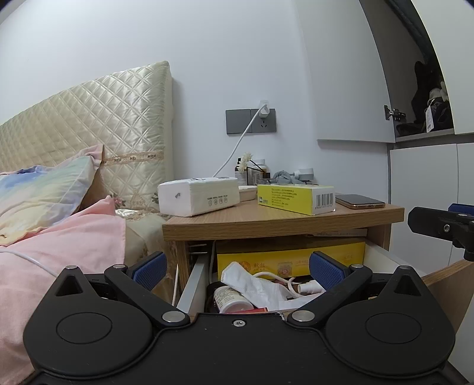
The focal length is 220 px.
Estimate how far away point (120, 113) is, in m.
0.58
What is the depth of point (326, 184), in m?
0.74
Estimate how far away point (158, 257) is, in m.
0.12
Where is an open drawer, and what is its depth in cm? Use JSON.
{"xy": [190, 284], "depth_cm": 26.7}
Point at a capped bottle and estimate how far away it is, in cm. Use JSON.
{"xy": [231, 299], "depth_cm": 27.2}
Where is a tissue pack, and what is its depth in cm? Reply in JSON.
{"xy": [198, 197], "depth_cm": 34.5}
